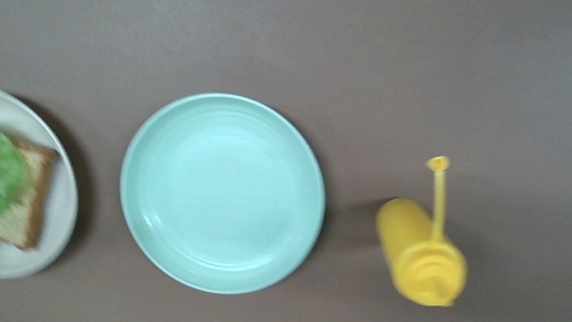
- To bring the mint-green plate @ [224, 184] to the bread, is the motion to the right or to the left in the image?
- left
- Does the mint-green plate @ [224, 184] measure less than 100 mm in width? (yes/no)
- no
